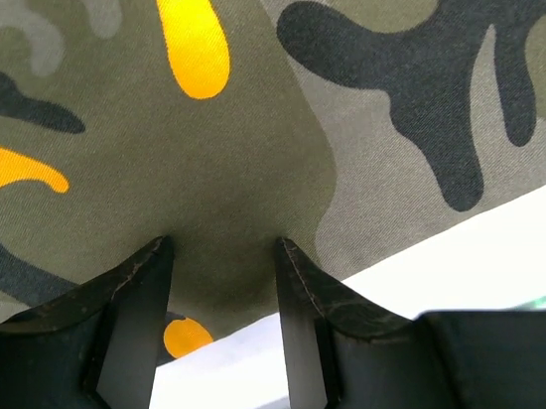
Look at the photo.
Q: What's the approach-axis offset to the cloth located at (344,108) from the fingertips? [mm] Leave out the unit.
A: 22
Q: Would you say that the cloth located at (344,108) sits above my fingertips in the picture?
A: yes
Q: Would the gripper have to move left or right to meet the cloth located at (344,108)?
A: right
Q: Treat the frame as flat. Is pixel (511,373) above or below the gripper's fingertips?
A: below
